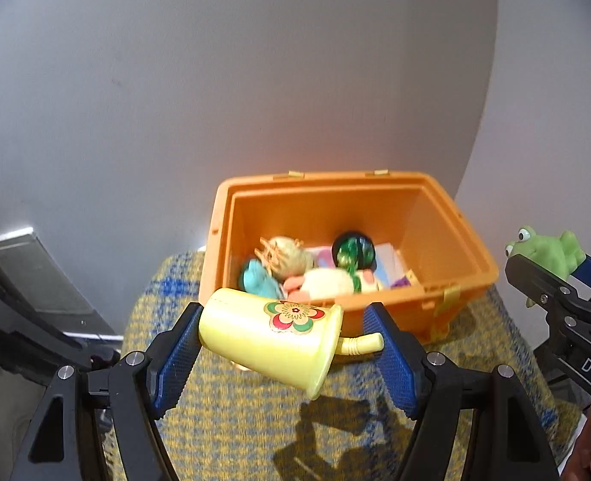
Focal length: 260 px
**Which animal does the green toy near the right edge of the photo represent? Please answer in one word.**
Frog

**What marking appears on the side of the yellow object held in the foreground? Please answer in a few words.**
A multicoloured flower

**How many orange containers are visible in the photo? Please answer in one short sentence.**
There is one orange container.

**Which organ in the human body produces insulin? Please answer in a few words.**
The pancreas

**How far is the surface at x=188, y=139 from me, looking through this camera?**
roughly 31.7 cm

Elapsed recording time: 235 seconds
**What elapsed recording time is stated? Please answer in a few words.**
235 seconds

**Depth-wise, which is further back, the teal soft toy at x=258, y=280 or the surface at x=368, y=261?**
the surface at x=368, y=261

